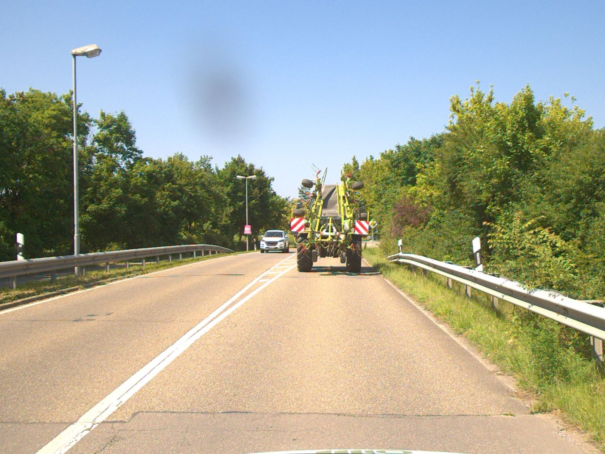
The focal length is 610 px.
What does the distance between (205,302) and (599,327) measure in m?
8.15

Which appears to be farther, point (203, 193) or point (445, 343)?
point (203, 193)

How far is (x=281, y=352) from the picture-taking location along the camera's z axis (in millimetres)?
7262

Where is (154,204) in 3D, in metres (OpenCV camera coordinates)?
(-10.53, -1.56, 44.18)

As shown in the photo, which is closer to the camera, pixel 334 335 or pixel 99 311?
pixel 334 335

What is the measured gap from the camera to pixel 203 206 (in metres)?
56.6

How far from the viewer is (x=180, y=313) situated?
10.5 meters

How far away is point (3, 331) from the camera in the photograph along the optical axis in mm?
8621

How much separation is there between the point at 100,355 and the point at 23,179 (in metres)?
19.7

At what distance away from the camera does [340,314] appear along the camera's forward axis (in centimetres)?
1050

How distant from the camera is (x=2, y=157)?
2502 centimetres

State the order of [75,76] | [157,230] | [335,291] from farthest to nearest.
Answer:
[157,230] > [75,76] > [335,291]

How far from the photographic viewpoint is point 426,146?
48.5 meters

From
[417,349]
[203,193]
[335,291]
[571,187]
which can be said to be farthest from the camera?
[203,193]

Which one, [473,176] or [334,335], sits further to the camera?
[473,176]

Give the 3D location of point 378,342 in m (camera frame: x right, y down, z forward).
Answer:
(0.98, 1.42, 7.87)

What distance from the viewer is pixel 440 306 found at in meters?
10.7

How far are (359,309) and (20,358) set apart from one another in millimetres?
5971

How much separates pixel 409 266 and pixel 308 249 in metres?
3.44

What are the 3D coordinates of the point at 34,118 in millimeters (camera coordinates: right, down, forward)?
(-11219, -4330, 26174)

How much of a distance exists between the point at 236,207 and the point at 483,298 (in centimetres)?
6074

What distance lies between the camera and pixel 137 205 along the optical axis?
127ft

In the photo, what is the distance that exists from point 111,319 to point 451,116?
17.4 meters
